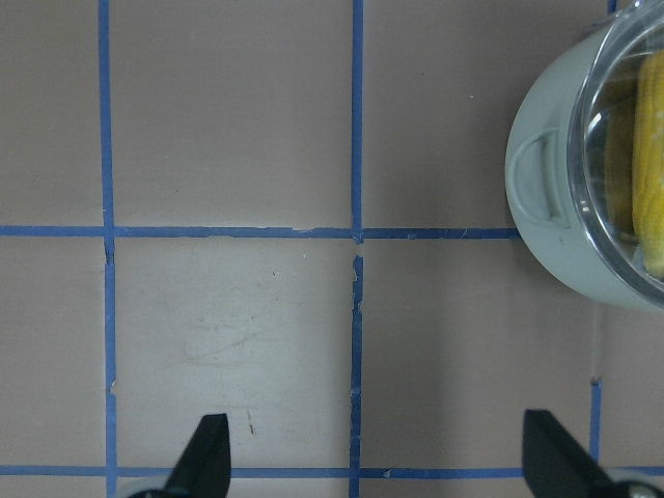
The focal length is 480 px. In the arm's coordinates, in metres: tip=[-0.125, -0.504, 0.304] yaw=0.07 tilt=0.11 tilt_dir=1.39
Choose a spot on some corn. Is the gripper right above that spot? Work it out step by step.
Corn: pixel (648, 121)
Where the gripper would land: (341, 308)
Offset right in the picture: about 0.245 m
Offset up in the picture: about 0.154 m
Picture right, in the arm's axes = (cos(yaw), sin(yaw)) = (cos(0.07), sin(0.07)) = (0.998, 0.070)
Picture up, in the arm's axes = (-sin(yaw), cos(yaw)) = (-0.070, 0.998)
Move = offset right * picture right + offset up * picture up = 0.245 * (0.998, 0.070) + 0.154 * (-0.070, 0.998) = (0.234, 0.171) m
Goal = tip + move = (-0.125, -0.504) + (0.234, 0.171) = (0.109, -0.333) m
Length of the move = sqrt(0.234^2 + 0.171^2) = 0.290 m
Lined up (within 0.02 m)? 0.290 >= 0.02, so no
